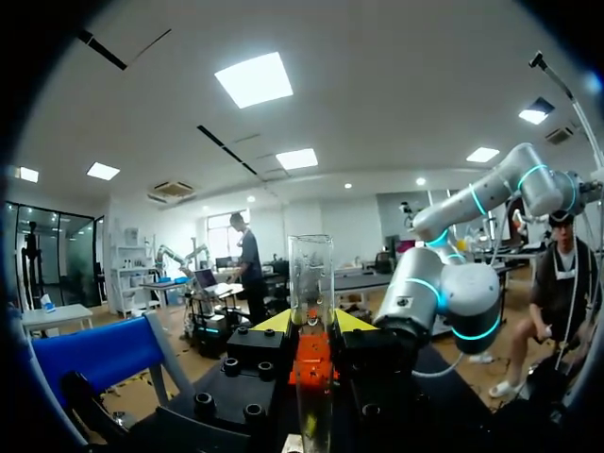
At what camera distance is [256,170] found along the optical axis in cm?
339.3

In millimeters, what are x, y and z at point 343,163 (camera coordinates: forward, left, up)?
(3534, -572, 1357)

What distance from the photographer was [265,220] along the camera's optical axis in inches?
216.50

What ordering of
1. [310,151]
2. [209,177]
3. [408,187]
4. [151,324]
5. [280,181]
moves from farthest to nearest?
[408,187] → [280,181] → [209,177] → [310,151] → [151,324]

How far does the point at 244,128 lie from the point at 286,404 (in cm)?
260.7

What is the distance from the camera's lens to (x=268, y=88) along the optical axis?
1460 mm

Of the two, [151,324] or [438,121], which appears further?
[438,121]

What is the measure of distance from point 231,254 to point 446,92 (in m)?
6.15

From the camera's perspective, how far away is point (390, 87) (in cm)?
155.3

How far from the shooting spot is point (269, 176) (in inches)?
147.67

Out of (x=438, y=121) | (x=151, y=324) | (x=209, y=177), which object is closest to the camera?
(x=151, y=324)

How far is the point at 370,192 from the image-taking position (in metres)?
5.11

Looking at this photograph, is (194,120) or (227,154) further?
(227,154)

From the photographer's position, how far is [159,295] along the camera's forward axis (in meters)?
3.62

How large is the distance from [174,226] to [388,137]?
554.2 cm

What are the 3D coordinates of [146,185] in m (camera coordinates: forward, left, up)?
(2.842, 3.246, 1.007)

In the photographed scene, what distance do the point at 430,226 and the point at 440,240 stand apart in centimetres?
5.3

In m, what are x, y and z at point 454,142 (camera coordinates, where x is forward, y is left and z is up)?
(2.539, -2.452, 1.619)

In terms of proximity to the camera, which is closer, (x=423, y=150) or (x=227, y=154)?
(x=227, y=154)

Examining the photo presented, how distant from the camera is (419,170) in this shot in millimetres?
3692

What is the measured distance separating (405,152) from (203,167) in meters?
3.51

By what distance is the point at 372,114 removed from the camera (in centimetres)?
207.9

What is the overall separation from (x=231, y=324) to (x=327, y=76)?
316.2 centimetres
